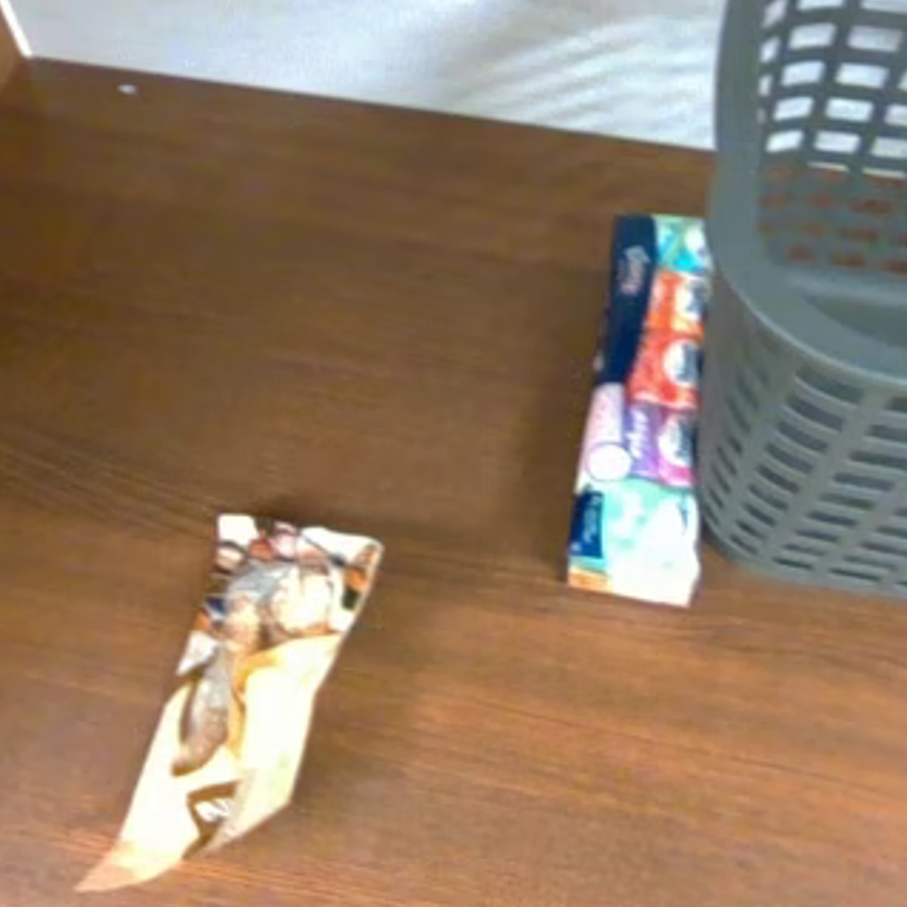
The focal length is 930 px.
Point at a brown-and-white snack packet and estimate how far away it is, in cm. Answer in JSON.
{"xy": [295, 571], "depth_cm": 51.2}
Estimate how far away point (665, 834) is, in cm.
48.8
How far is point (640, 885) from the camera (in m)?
0.475
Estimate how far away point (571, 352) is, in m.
0.654
